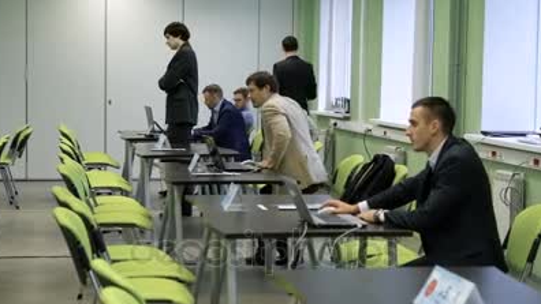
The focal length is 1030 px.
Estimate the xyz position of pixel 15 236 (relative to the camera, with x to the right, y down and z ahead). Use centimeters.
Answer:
(-220, 73, 886)

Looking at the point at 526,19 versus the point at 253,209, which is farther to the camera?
the point at 526,19

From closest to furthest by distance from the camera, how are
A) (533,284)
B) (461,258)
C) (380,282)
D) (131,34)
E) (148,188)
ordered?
(380,282) → (461,258) → (533,284) → (148,188) → (131,34)

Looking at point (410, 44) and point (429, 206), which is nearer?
point (429, 206)

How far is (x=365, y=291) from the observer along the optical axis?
3295 mm

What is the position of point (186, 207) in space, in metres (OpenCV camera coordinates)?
(-0.81, 0.54, 9.94)

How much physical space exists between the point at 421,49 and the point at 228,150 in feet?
6.67

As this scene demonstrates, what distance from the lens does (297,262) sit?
6231mm

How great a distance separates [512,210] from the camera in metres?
7.26

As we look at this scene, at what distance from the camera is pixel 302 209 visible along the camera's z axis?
4494 mm

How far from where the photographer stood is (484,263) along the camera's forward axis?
4344mm

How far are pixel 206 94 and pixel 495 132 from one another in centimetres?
363

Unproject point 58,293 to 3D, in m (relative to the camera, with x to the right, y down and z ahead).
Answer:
(-1.37, 0.92, 6.62)

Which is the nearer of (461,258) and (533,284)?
(461,258)

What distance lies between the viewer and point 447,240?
4.46 meters

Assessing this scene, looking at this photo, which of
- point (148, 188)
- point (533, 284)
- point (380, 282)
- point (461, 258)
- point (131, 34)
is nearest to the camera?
point (380, 282)

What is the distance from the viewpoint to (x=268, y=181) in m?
6.38

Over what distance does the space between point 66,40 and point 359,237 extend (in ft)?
31.8

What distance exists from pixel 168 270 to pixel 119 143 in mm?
9131

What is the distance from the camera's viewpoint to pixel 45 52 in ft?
44.6

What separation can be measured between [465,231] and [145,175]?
5104 mm

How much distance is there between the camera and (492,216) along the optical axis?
4.43m

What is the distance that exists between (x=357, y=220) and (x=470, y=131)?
3981 millimetres
